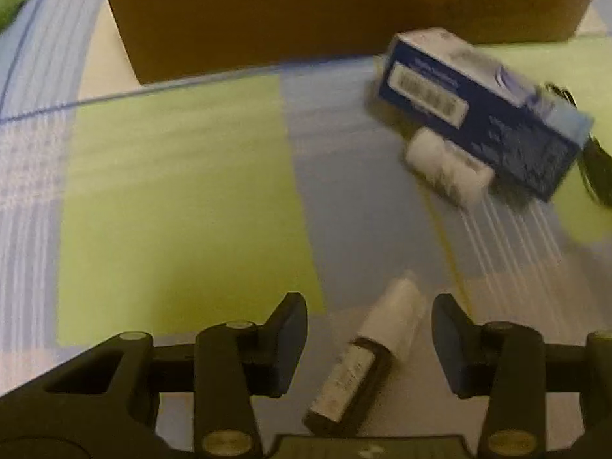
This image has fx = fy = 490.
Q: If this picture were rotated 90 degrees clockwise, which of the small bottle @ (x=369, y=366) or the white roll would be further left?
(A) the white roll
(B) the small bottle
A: B
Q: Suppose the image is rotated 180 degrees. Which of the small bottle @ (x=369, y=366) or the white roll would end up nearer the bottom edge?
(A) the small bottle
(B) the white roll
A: B
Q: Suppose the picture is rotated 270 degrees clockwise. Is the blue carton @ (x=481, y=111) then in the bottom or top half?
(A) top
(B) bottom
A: A
